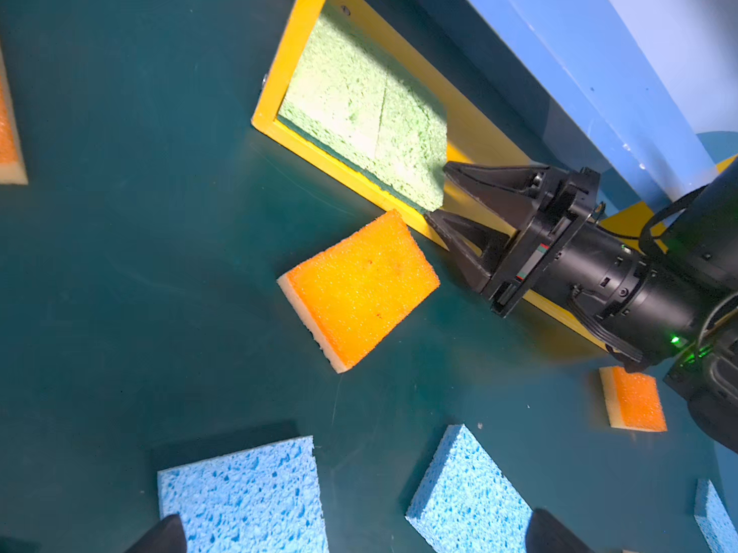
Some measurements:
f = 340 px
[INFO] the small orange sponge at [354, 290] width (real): 6.4 cm
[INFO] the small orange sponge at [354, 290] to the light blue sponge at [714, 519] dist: 62.6 cm
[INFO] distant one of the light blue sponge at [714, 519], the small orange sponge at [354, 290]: the light blue sponge
